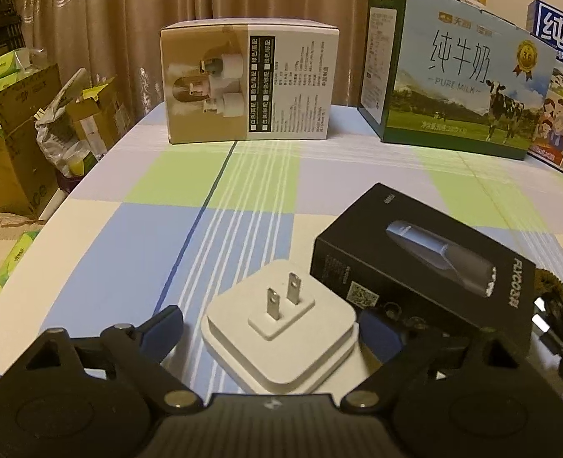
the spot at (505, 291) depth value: 0.13 meters
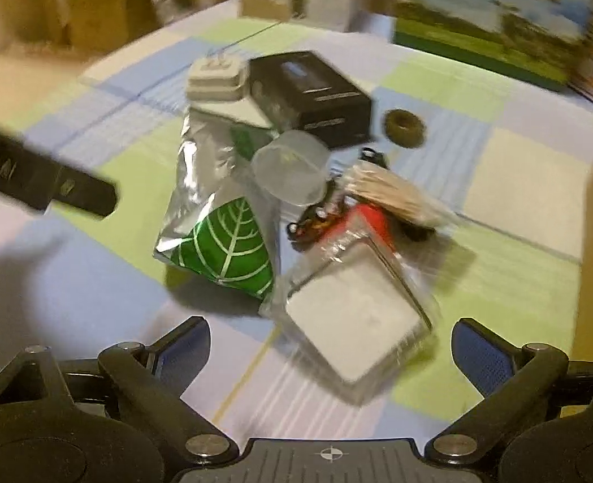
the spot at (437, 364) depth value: 0.23 meters
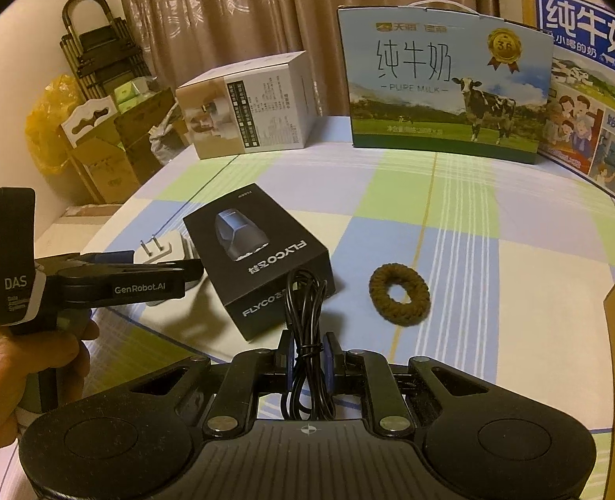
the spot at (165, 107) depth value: 1.02 meters
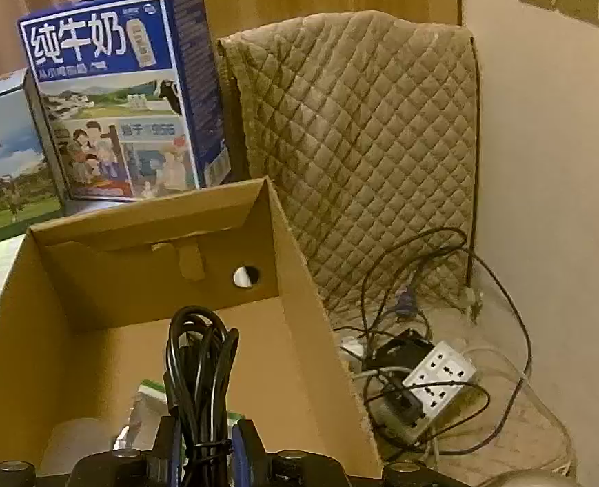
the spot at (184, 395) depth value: 0.14 meters
